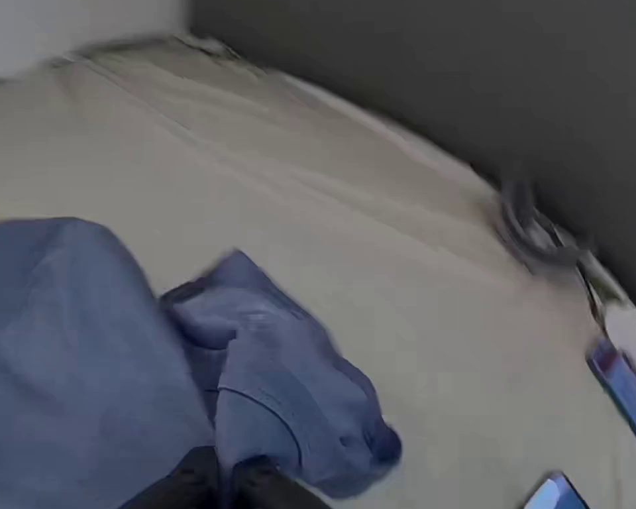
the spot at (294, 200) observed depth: 42.9 centimetres
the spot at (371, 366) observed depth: 29.3 centimetres
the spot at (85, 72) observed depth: 66.4 centimetres
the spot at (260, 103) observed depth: 63.0 centimetres
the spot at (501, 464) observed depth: 25.5 centimetres
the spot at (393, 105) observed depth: 65.3 centimetres
